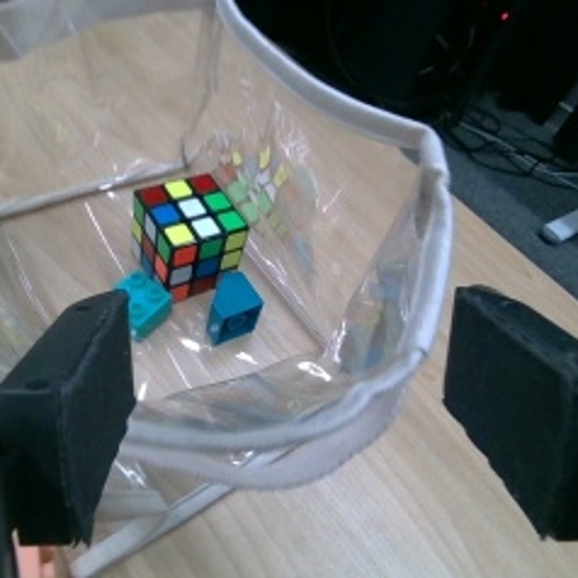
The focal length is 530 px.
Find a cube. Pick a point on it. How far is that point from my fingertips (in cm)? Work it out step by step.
Where the fingertips would meet: pixel (286, 317), depth ≈ 11.2 cm
Cube: pixel (190, 229), depth ≈ 32.3 cm
Forward = object depth − fingertip depth = 32.3 − 11.2 = 21.1 cm
Right of the fingertips ≈ -4.2 cm
Down from the fingertips ≈ -4.2 cm
Straight-line distance = √(forward² + right² + down²) = √(21.1² + (-4.2)² + (-4.2)²) = 21.9 cm
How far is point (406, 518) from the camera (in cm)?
29.9
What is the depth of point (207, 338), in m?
0.346
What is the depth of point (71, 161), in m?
0.421
